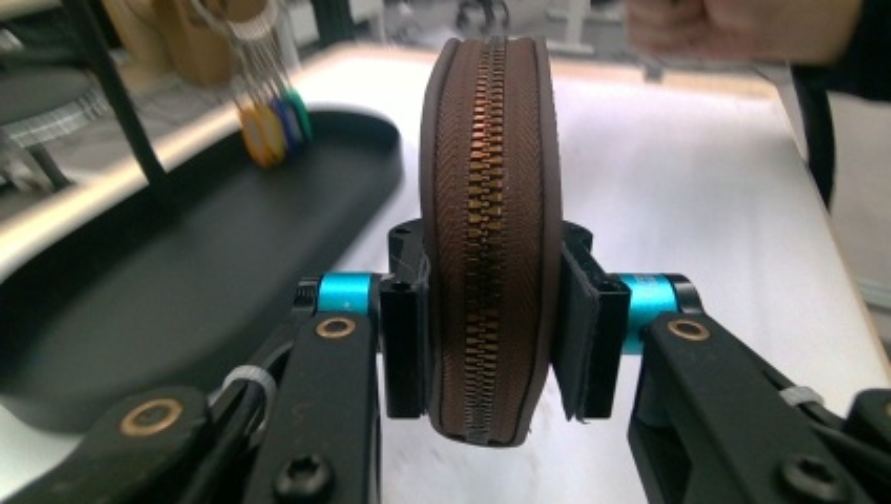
**Question:** For my lab report, what is the width of the brown zipped pouch? Use millimetres. No need to be exact. Answer in a sentence.
**Answer:** The span of the brown zipped pouch from edge to edge is 25 mm.

**Question:** The brown zipped pouch — real length? Use millimetres. No need to be exact. Answer in a sentence.
**Answer:** The object referred to as the brown zipped pouch is roughly 90 mm long.

**Question:** How far back from the lens is the brown zipped pouch? Use millimetres. No need to be exact. Answer in a sentence.
**Answer:** From the viewpoint of this photo, the brown zipped pouch is 81 mm away.

